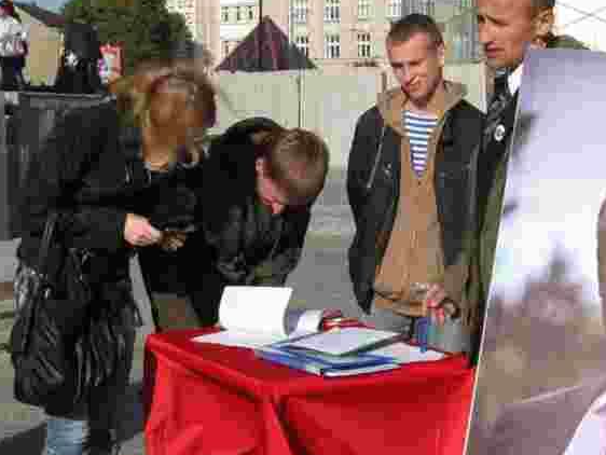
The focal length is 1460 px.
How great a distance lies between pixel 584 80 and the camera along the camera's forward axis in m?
2.77

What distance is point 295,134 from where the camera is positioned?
482 cm

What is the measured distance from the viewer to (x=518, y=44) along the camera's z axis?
4239mm

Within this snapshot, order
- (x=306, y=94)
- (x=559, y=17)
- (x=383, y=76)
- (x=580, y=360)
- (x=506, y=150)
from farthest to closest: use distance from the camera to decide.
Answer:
(x=559, y=17)
(x=306, y=94)
(x=383, y=76)
(x=506, y=150)
(x=580, y=360)

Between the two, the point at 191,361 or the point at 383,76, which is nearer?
the point at 191,361

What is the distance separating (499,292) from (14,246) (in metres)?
10.2

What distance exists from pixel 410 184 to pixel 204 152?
70 cm

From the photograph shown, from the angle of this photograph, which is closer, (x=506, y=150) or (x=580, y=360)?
(x=580, y=360)

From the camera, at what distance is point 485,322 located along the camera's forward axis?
2.68 meters

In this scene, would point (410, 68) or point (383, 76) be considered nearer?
point (410, 68)

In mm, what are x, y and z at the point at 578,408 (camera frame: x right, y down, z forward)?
(485, 317, 2535)

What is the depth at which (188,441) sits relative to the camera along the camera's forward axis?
4.68 m

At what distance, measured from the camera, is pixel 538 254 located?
2.67m

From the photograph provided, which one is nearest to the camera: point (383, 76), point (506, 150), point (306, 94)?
point (506, 150)

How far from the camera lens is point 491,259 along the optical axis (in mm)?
4229

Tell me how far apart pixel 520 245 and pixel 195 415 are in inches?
86.9

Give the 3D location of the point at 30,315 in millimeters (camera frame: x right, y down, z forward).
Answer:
(-827, 268, 4489)

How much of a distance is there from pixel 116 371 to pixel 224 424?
1.25 ft

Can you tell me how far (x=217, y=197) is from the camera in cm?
489

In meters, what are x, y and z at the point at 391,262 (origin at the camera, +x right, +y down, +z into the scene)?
(0.30, 0.12, 4.98)

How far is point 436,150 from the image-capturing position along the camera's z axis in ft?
16.1

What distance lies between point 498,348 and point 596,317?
190 millimetres

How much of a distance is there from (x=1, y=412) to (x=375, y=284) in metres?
3.54
